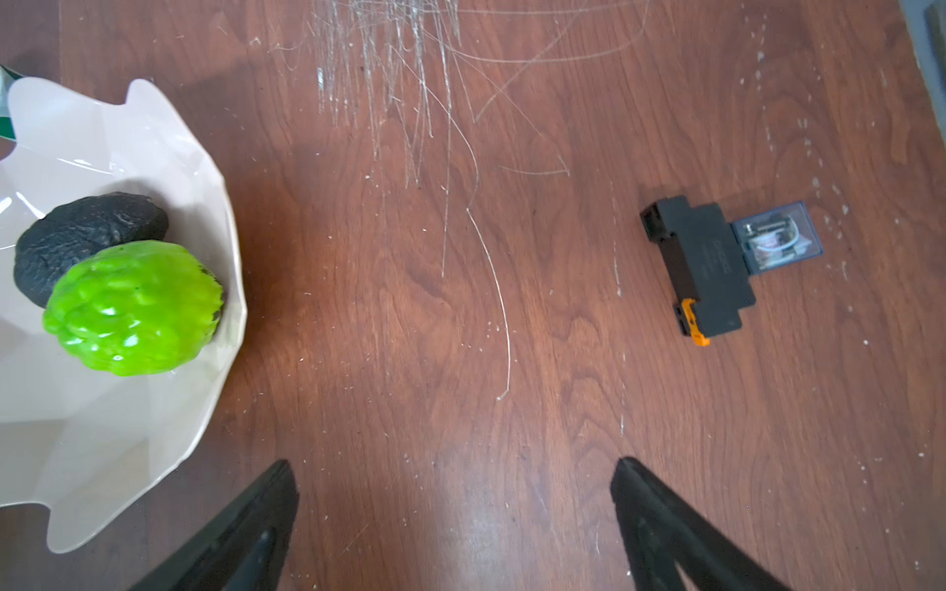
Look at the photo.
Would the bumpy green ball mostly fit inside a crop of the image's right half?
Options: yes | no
no
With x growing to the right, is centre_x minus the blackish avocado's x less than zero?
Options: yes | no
no
